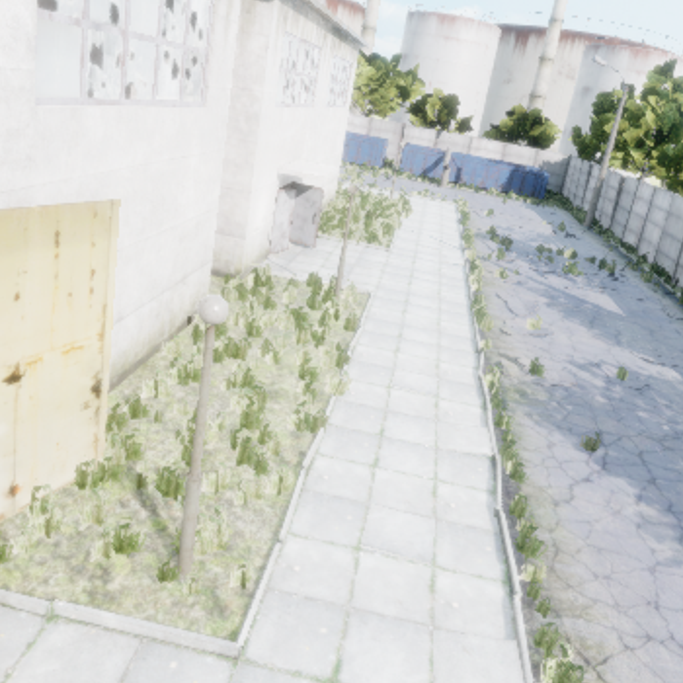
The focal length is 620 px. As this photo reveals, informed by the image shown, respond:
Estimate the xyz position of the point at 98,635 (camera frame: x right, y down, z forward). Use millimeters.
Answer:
(-2472, 2969, 6905)

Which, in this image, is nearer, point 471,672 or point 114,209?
point 471,672

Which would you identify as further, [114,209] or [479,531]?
[479,531]

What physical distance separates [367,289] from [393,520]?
10407 millimetres

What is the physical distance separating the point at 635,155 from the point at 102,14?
36.9m

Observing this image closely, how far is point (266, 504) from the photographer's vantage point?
9185mm

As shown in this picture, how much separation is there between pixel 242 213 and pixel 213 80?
5101 mm

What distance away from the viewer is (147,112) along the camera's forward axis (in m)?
10.1

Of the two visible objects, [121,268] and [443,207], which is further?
[443,207]

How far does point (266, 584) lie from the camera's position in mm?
7847

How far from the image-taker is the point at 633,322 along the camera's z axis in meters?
20.6

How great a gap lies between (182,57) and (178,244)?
12.0ft

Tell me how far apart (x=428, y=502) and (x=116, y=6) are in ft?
39.5

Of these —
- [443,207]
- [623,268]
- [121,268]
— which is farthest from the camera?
[443,207]

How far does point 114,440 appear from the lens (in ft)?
30.1

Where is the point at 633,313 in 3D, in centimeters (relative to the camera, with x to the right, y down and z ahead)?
(1044, -108, 2177)

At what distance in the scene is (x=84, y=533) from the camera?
26.8 feet

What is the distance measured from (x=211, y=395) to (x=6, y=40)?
6777 millimetres

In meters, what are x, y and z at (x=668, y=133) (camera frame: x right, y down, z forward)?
(21.44, -13.67, 38.64)

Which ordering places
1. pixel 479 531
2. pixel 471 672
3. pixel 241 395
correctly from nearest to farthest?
pixel 471 672 → pixel 479 531 → pixel 241 395

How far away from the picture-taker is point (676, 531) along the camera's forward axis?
33.0 ft

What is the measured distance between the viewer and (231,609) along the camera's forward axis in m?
7.44

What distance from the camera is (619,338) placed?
18808mm
